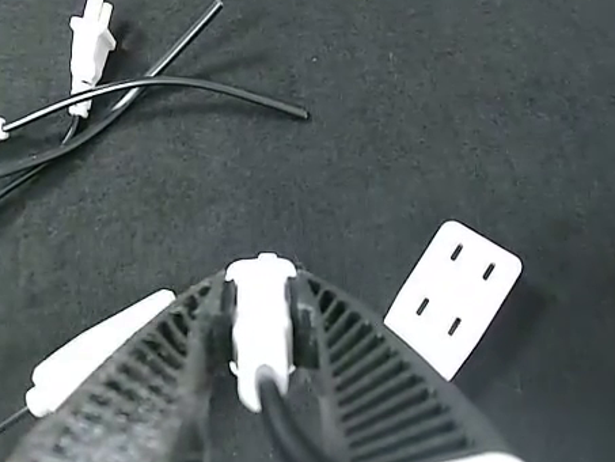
The depth of pixel (57, 445) is 8.5 cm.
From the viewpoint of this photo, the white plug at (261, 334) is 11.9 cm away.
The depth of pixel (425, 147) is 24.1 cm.
Between pixel (471, 146) and the white plug at (261, 334), the distance is 14.9 cm.
